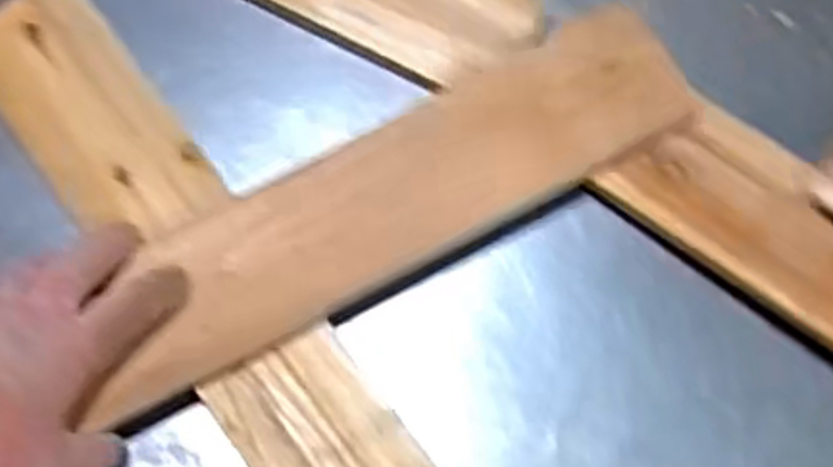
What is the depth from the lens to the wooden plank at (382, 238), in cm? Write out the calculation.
Opposite edges: (80, 422), (691, 93)
Real size across the view ≈ 37.2 cm
Apparent size = √((691 − 80)² + (422 − 93)²) = 694 px
Focal length ≈ 1110 px
Distance from the camera = focal length × real size / apparent size = 1110 × 37.2 / 694 = 59.5 cm
